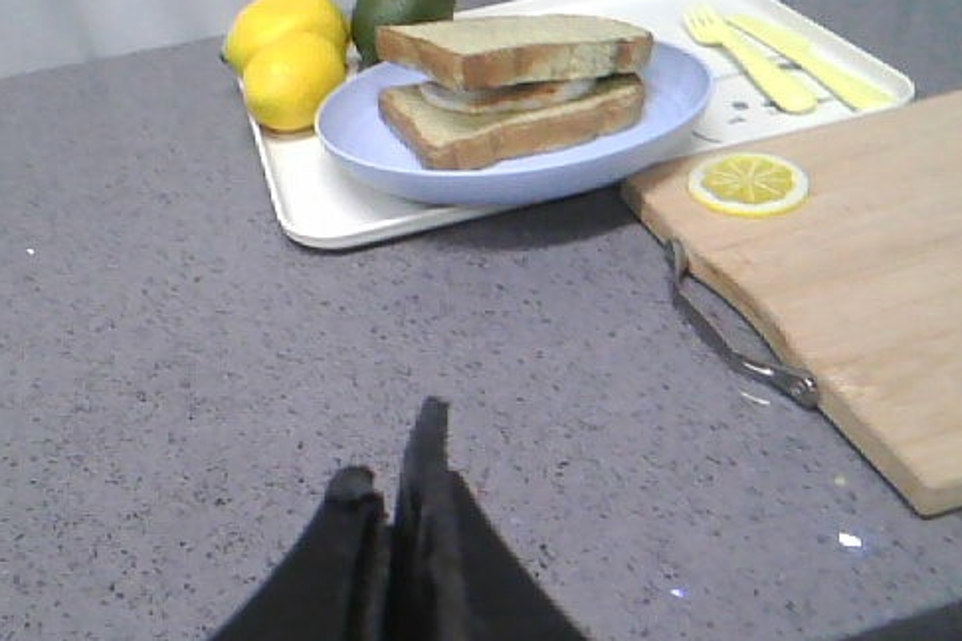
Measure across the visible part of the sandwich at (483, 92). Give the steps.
True size ≈ 15.8 cm
Edges: (378, 97), (641, 87)
Size in the image = √((641 − 378)² + (97 − 87)²) = 263 px
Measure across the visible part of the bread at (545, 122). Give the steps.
True size ≈ 14.2 cm
Edges: (392, 129), (639, 118)
Size in the image = √((639 − 392)² + (129 − 118)²) = 247 px
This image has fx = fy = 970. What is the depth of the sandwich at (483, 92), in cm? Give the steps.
Distance = focal length × true size ÷ size in the image = 970 × 15.8 ÷ 263 = 58.3 cm
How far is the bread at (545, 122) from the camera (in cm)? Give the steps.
Distance = focal length × true size ÷ size in the image = 970 × 14.2 ÷ 247 = 55.8 cm
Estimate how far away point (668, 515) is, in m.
0.356
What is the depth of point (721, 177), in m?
0.499
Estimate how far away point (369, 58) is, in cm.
67.9
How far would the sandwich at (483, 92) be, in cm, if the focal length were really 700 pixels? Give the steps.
Distance = focal length × true size ÷ size in the image = 700 × 15.8 ÷ 263 = 42.1 cm
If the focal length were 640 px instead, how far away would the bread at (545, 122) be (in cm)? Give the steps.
Distance = focal length × true size ÷ size in the image = 640 × 14.2 ÷ 247 = 36.8 cm
